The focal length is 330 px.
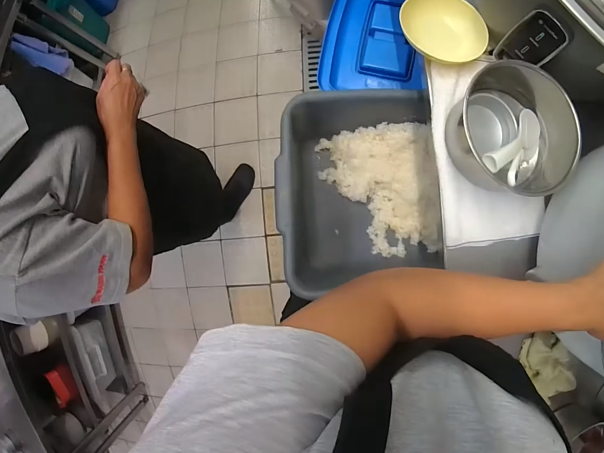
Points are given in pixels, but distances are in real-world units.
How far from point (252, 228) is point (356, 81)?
78.4cm

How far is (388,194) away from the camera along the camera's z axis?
0.735 metres

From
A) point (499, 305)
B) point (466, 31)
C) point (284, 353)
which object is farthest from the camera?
point (466, 31)

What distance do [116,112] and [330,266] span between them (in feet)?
1.792

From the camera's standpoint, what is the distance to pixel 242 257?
4.642 feet

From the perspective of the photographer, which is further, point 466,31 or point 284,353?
point 466,31

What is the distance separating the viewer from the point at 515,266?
0.482 metres

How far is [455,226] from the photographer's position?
0.476 meters

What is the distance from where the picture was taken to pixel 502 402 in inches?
7.57

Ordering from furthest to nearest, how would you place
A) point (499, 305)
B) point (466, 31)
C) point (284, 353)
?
point (466, 31) → point (499, 305) → point (284, 353)

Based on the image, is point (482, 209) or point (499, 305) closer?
point (499, 305)

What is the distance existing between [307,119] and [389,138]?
20.3 centimetres

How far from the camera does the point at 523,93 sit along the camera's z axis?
0.417m

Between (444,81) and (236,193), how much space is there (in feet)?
3.509

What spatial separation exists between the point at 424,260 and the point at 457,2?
0.576 m

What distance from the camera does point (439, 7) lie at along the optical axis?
0.430m

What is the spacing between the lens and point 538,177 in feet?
1.434

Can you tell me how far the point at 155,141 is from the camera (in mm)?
702

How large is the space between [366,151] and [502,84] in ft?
1.121

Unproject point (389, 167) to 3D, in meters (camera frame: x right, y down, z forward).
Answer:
(0.194, -0.135, 0.705)

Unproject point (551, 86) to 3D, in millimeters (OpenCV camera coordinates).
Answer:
(372, -224, 357)

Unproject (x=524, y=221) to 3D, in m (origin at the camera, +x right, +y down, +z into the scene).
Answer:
(0.372, -0.010, 0.456)
